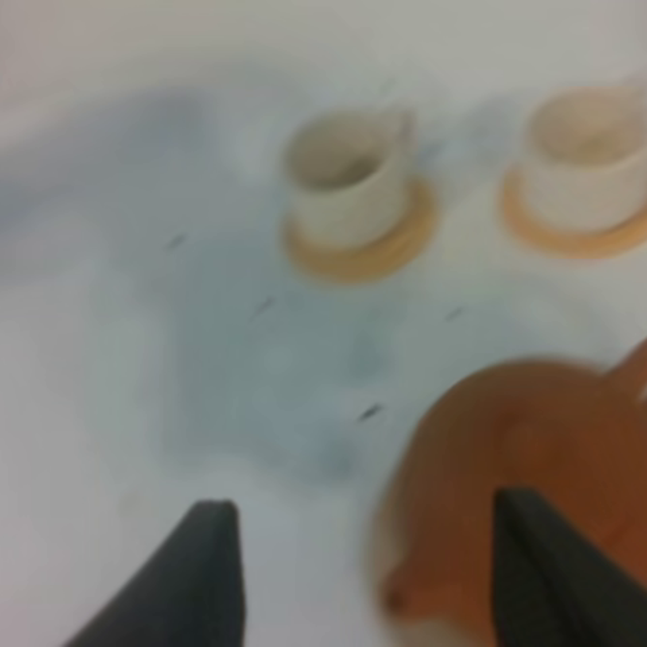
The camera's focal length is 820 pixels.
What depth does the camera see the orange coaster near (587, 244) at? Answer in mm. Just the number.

348

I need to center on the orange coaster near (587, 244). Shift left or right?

right

